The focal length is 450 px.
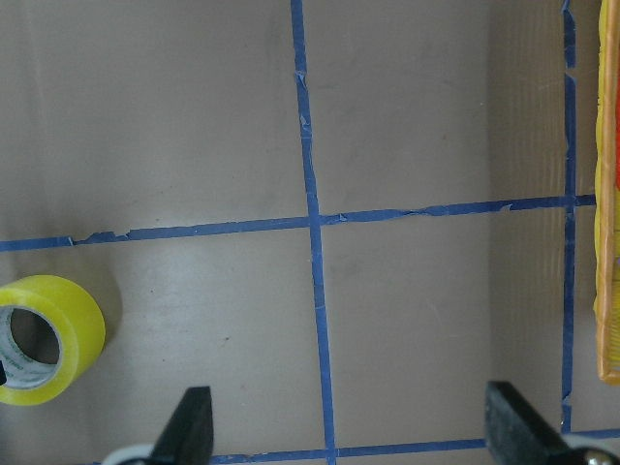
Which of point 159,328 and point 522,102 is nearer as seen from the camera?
point 522,102

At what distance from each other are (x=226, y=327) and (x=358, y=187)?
0.186m

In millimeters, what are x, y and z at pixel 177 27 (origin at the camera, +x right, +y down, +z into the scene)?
(-121, -178, 393)

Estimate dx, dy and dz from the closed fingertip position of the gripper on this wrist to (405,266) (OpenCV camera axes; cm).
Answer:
(7.4, -2.5, 26.3)

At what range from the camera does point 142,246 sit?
0.425 meters

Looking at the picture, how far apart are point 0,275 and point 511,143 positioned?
1.639 ft

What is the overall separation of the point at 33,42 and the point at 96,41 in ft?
0.188

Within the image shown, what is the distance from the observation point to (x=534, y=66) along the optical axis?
393mm

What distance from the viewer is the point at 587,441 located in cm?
44.7

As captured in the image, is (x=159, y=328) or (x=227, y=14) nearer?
(x=227, y=14)

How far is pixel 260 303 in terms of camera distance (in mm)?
431

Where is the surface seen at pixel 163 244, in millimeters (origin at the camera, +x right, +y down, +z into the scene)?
(-145, 14, 424)

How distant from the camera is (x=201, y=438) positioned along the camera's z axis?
0.429 ft

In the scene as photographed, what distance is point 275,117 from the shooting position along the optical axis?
40.4 centimetres

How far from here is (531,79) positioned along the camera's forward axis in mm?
395

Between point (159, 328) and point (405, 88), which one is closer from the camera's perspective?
point (405, 88)

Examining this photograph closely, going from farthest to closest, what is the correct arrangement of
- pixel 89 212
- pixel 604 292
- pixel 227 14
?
pixel 89 212 → pixel 227 14 → pixel 604 292

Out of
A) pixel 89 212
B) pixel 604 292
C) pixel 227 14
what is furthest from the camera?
pixel 89 212

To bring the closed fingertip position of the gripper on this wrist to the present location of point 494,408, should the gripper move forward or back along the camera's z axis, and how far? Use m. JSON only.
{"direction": "back", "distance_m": 0.021}

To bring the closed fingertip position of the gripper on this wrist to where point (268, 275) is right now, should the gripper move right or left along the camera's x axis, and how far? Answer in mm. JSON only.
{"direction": "left", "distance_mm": 56}

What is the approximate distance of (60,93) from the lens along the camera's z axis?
40.4cm

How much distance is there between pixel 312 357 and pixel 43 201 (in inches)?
11.64

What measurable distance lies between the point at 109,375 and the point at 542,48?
509 millimetres

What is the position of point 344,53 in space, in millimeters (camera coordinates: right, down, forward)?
(25, -155, 394)

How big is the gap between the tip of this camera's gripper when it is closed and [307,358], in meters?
0.288

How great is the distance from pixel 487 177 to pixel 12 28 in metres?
0.448

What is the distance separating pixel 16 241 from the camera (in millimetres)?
427
